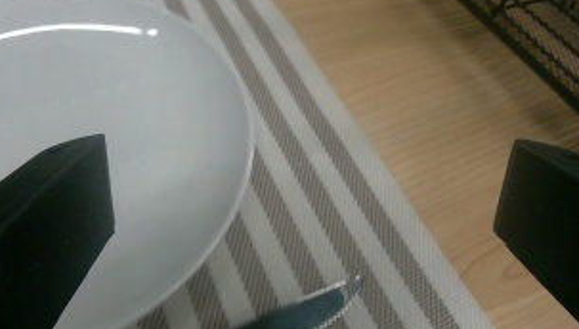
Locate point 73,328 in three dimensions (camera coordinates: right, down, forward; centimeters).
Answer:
(-7.7, 5.8, 14.6)

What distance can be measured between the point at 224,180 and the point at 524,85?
21.4 centimetres

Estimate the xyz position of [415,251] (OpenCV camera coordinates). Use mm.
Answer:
(59, 41, 203)

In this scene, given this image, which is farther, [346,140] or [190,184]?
[346,140]

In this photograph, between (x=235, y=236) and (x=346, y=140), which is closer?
(x=235, y=236)

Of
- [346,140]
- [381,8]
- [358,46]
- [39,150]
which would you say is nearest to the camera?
[39,150]

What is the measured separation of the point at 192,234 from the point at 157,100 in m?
0.082

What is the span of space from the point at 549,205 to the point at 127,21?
0.754 feet

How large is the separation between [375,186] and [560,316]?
0.099 meters

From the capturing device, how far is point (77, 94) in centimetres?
21.2

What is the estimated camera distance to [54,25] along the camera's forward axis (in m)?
0.228

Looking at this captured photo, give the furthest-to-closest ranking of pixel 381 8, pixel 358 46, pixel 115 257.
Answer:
pixel 381 8
pixel 358 46
pixel 115 257

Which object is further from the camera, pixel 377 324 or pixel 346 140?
pixel 346 140

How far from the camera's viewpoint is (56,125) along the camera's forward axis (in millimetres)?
201

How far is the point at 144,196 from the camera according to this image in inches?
7.45

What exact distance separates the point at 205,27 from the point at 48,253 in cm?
21.8

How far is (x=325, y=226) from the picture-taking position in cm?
20.1

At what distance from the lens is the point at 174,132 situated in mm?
208

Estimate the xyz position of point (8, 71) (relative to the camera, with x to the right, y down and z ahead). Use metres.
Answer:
(-0.151, -0.050, 0.211)

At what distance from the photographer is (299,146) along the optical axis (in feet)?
0.731

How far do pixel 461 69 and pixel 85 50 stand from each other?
0.772ft

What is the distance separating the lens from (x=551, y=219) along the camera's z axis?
0.078m

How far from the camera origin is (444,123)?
0.818 ft
